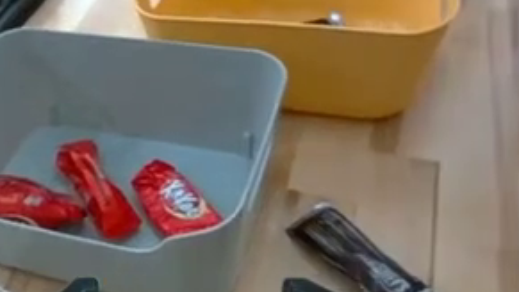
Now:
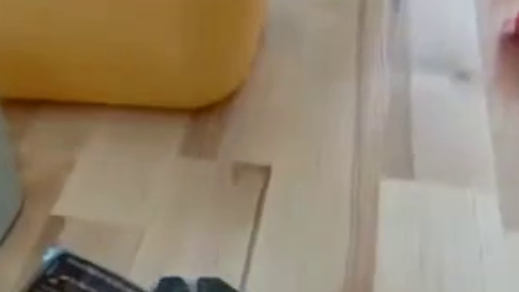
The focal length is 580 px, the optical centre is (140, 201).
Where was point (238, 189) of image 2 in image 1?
[417, 177]
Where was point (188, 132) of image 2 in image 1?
[372, 135]
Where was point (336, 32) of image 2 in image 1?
[472, 64]
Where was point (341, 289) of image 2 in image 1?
[500, 244]
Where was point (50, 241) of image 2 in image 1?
[293, 206]
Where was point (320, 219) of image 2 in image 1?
[479, 199]
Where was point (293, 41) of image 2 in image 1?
[440, 69]
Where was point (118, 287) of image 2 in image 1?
[358, 237]
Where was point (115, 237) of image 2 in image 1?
[338, 206]
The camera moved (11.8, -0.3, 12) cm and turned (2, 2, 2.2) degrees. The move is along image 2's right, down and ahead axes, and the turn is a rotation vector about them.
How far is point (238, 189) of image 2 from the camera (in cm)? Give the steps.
In image 1: (417, 177)
Lens distortion: small
Without the rotation = (417, 177) rotated by (-2, -2, -2.2) degrees = (392, 187)
Shift in x = 392 - 238 = 154 px
Pixels from centre = 392 - 140 = 252 px
Depth = (focal length * move right - pixels from centre * move ahead) / shift = (580 * 11.8 - 252 * 12) / 154 = (6844 - 3024) / 154 = 3820 / 154 = 24.8 cm
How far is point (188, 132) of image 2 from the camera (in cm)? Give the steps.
In image 1: (372, 135)
Lens distortion: small
Without the rotation = (372, 135) rotated by (-2, -2, -2.2) degrees = (346, 148)
Shift in x = 346 - 188 = 158 px
Pixels from centre = 346 - 140 = 206 px
Depth = (focal length * move right - pixels from centre * move ahead) / shift = (580 * 11.8 - 206 * 12) / 158 = (6844 - 2472) / 158 = 4372 / 158 = 27.7 cm
